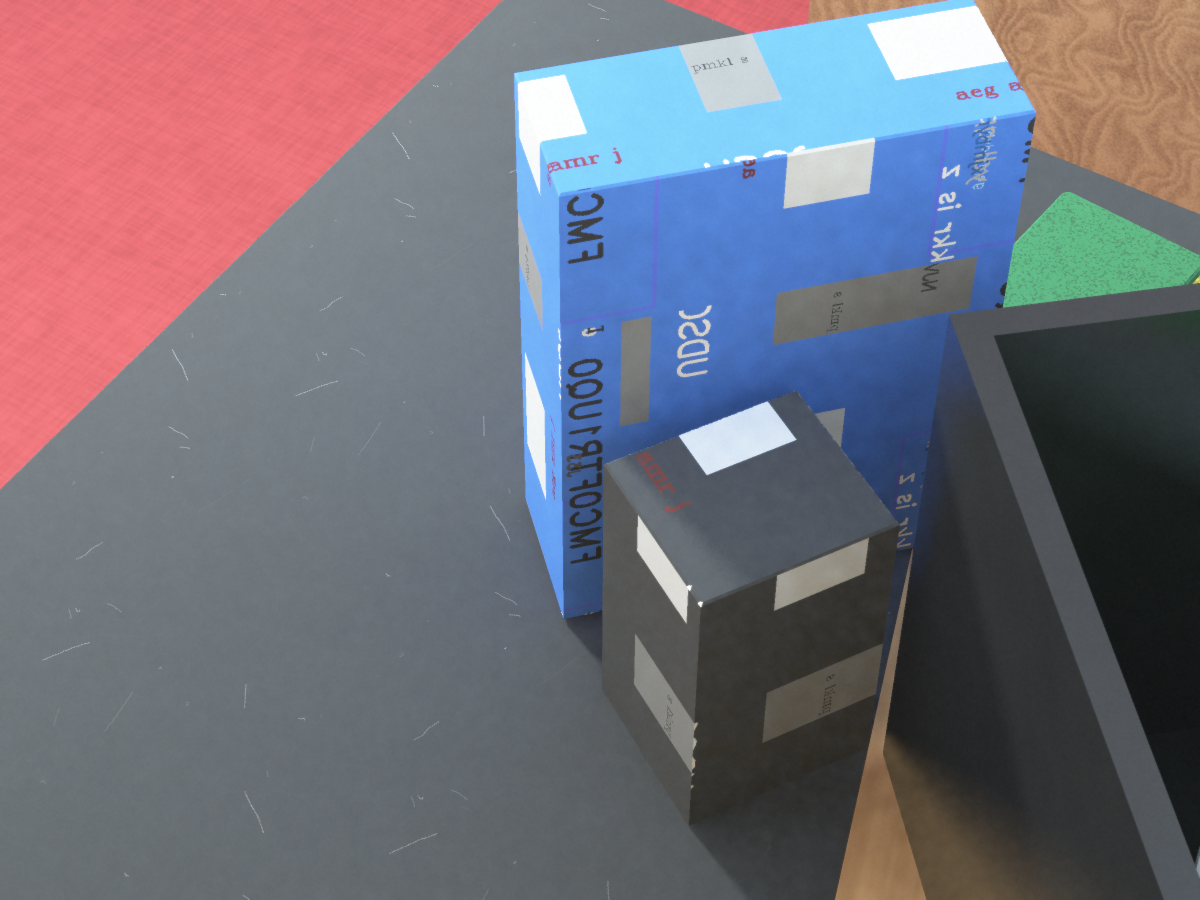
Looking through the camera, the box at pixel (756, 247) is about 82cm away.
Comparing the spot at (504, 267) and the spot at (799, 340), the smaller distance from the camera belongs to the spot at (799, 340).
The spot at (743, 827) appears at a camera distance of 89cm.
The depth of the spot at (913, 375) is 89cm.
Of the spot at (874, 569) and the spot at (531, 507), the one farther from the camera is the spot at (531, 507).
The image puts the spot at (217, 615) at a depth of 94cm.
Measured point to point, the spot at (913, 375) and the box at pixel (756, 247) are 10cm apart.
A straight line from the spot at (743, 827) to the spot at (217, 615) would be 21cm long.
